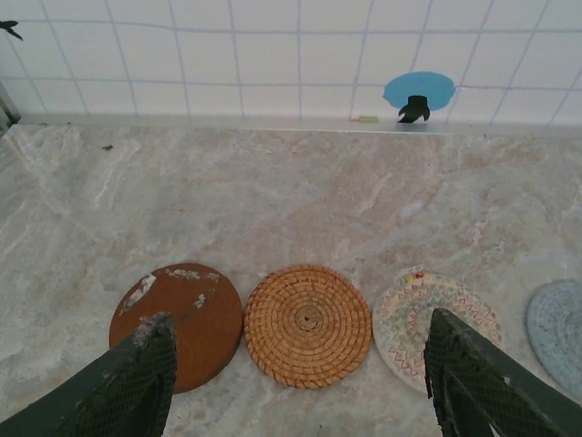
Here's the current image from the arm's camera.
How much should the claw move across and up or down to aim at the blue coaster at [581, 340], in inches?
right by 9.1 and down by 7.1
how far to the round tan coaster at [307, 325] from the fingertips
Measure in inches. Just the number.
9.8
What's the depth of the blue coaster at [581, 340] in this frame, in inches? Just the number.
12.6
